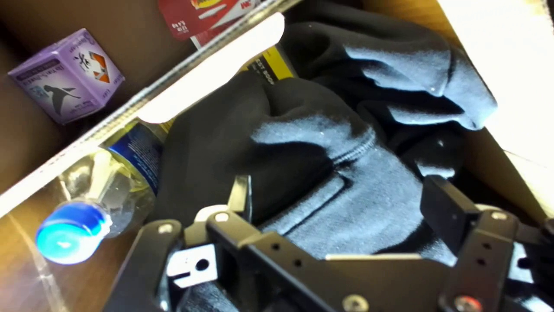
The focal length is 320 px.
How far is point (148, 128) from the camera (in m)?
0.29
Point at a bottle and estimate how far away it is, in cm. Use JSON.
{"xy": [119, 191], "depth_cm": 22.0}
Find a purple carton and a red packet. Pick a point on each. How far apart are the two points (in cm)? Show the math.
Purple carton: pixel (67, 76), depth ≈ 29.7 cm
Red packet: pixel (194, 17), depth ≈ 33.9 cm
Difference in the image plane ≈ 13.0 cm
Depth difference = 33.9 − 29.7 = 4.2 cm
Distance = √(difference in the image plane² + depth difference²) = √(13.0² + 4.2²) = 13.7 cm
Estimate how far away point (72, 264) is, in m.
0.21
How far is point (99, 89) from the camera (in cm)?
32.0
